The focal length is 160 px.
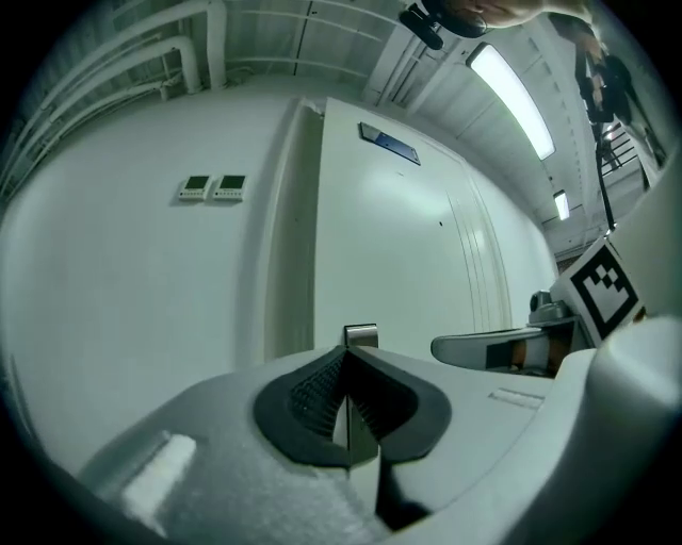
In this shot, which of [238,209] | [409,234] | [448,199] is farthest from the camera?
[448,199]

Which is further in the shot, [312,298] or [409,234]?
[409,234]

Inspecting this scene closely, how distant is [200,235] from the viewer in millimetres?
295

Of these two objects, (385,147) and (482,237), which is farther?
(482,237)

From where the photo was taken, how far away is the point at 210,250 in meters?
0.296

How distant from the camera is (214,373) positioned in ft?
0.786

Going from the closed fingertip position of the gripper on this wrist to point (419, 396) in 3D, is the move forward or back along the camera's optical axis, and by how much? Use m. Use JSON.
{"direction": "back", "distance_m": 0.063}

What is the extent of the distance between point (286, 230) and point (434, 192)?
0.553 meters

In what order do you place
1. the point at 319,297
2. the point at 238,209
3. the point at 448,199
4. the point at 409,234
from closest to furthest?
1. the point at 319,297
2. the point at 238,209
3. the point at 409,234
4. the point at 448,199

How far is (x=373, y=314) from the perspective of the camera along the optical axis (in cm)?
31.8

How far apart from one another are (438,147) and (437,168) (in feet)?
1.003

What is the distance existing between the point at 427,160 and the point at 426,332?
0.721 m

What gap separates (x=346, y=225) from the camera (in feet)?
1.135

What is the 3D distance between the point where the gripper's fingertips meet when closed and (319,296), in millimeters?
184

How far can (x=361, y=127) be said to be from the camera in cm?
46.5

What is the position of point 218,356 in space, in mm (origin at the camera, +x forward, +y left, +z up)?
(253, 248, -175)

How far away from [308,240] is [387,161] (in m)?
0.393

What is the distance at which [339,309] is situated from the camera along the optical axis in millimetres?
295

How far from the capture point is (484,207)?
74.5cm

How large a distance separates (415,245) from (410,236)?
0.085ft

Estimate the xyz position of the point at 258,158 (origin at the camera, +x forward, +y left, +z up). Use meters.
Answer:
(0.383, 0.246, 0.326)

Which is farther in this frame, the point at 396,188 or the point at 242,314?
the point at 396,188

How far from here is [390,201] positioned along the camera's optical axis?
41.8 cm

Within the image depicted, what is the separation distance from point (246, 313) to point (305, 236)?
0.205 meters

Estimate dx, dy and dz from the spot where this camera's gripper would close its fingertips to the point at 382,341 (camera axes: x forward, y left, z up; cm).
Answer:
(19.9, -7.2, -9.5)

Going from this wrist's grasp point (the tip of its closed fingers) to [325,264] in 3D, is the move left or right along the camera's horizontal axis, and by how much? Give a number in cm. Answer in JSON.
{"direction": "left", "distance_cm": 4.1}

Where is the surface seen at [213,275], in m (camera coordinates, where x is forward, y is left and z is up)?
(0.288, 0.274, -0.013)
